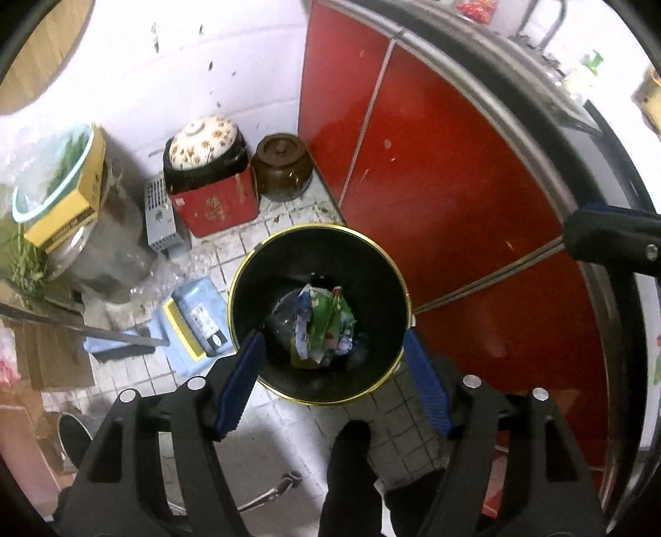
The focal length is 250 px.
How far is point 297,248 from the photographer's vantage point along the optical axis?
0.398 metres

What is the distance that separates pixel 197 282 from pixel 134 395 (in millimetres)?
792

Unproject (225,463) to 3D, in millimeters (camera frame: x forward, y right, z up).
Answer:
(595, -349, -643)

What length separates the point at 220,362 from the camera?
0.282ft

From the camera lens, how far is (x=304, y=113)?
756 millimetres

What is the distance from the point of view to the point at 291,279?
0.489 meters

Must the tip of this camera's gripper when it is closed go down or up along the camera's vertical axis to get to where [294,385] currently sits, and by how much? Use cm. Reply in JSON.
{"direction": "down", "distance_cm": 14.3}

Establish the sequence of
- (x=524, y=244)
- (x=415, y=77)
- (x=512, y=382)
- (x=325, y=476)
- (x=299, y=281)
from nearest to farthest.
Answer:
(x=524, y=244), (x=415, y=77), (x=512, y=382), (x=299, y=281), (x=325, y=476)

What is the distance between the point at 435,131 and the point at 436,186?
0.094 meters

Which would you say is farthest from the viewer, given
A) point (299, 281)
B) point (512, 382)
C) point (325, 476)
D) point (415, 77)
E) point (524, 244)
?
point (325, 476)

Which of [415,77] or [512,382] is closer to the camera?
[415,77]

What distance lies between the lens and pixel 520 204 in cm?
23.8

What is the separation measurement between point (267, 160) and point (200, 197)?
9.57 inches

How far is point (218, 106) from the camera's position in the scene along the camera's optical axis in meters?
0.636

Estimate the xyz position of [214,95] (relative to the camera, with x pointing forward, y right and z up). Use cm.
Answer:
(59.0, -36.3, 53.5)

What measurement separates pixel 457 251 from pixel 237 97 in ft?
2.530

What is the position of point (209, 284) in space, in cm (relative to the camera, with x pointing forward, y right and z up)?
(76.8, -40.3, -5.4)

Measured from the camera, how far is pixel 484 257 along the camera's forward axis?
1.085 ft

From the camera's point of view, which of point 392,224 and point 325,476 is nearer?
point 392,224

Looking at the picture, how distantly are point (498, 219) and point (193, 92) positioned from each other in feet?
2.715

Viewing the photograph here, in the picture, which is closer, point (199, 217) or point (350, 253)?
point (350, 253)

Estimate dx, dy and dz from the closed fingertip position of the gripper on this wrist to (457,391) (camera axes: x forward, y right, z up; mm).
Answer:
(-63, 41, -5)

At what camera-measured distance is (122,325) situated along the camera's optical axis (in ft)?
2.229

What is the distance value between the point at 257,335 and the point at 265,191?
0.827 meters

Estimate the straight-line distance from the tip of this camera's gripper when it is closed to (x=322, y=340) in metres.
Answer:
0.361

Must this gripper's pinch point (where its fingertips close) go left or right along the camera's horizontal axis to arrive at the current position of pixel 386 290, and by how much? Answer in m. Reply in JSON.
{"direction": "right", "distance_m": 0.087}

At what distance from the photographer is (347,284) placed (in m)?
0.493
